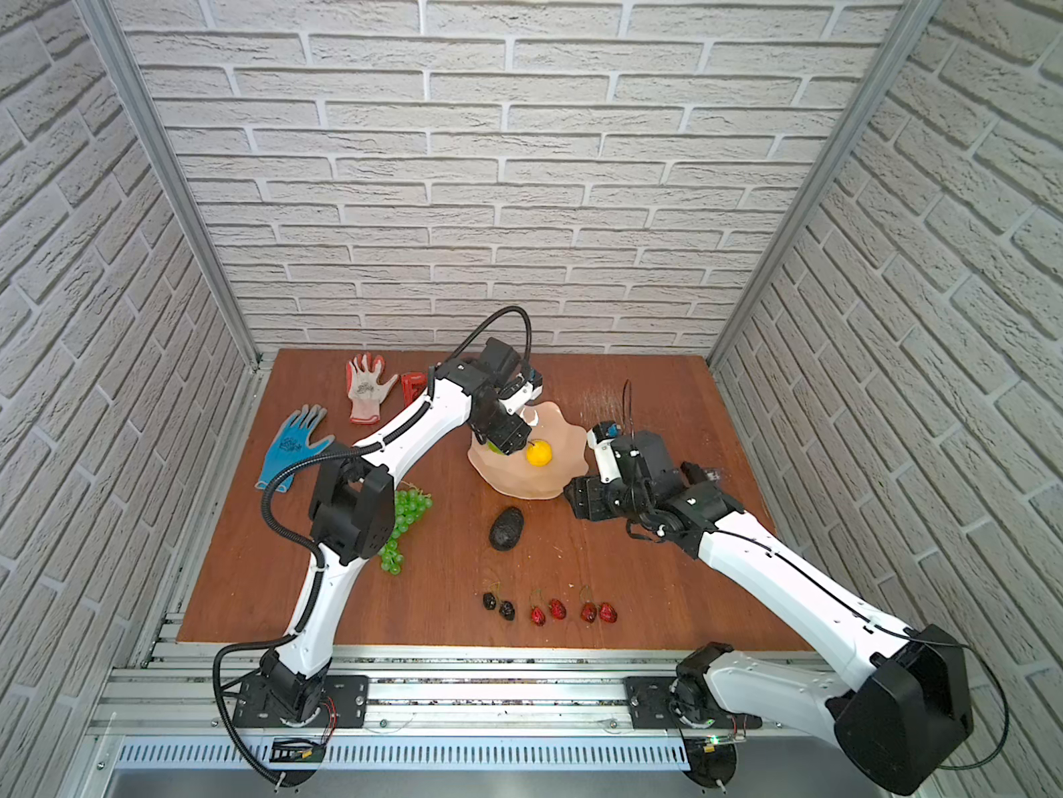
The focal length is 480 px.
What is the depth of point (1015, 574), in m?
0.591
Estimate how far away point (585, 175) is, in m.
0.932
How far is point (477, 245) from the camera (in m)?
1.047
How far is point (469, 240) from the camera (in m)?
1.037
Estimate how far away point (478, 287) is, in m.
1.129
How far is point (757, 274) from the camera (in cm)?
108.0
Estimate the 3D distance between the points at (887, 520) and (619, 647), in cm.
47.0
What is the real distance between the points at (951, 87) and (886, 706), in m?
0.820
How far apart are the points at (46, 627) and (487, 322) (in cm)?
75.5
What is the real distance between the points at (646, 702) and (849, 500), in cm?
49.9
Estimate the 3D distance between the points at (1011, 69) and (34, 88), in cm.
122.8
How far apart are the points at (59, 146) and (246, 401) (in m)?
0.625
